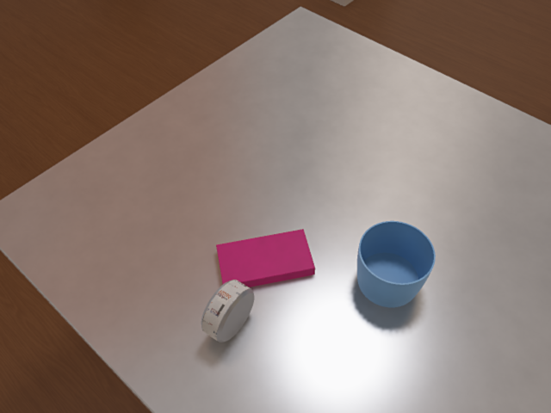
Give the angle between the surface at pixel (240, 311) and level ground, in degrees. 90°.
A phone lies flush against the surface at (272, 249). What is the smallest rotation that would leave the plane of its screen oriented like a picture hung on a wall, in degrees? 90°.
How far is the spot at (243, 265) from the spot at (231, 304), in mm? 118 mm.
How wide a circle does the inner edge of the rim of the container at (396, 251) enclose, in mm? 104 mm.
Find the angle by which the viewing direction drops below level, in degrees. 52°.
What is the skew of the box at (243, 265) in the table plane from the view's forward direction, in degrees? 79°.
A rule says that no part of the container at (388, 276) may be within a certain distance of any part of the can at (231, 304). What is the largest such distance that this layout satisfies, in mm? 157 mm.
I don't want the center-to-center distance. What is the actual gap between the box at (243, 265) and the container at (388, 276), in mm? 63 mm.
